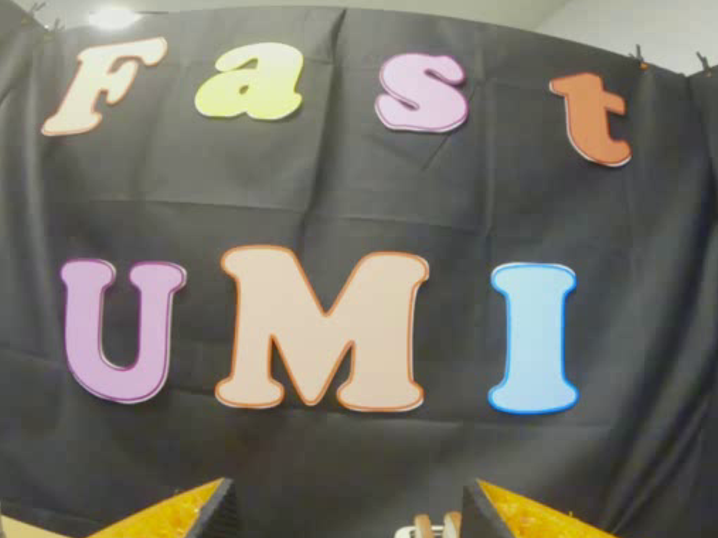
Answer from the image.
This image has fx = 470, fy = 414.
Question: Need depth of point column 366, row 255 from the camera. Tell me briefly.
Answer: Close to 30.4 in.

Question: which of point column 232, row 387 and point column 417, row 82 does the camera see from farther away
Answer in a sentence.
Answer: I think point column 417, row 82.

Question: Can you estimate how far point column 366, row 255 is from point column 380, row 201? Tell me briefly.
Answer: 4.8 in or so.

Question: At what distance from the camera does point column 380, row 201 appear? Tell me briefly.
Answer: 31.9 in or so.

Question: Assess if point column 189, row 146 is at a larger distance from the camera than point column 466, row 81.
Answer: No.

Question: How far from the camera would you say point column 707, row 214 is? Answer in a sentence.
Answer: That's 31.2 in.

